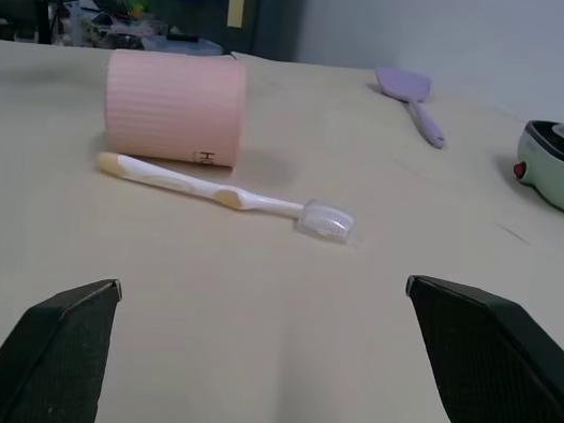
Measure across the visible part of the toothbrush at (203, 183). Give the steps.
True span: about 18.1 cm
Endpoints: (100, 153), (351, 228)
Span in the image = sqrt((351 - 100)^2 + (228 - 153)^2) = 262 px
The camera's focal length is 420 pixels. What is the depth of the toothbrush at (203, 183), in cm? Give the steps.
Depth = focal length * true span / span in the image = 420 * 18.1 / 262 = 29.0 cm
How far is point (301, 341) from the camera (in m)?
0.195
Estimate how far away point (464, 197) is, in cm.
36.7
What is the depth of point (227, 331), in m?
0.195
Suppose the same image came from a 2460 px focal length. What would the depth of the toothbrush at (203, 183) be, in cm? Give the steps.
Depth = focal length * true span / span in the image = 2460 * 18.1 / 262 = 169.9 cm
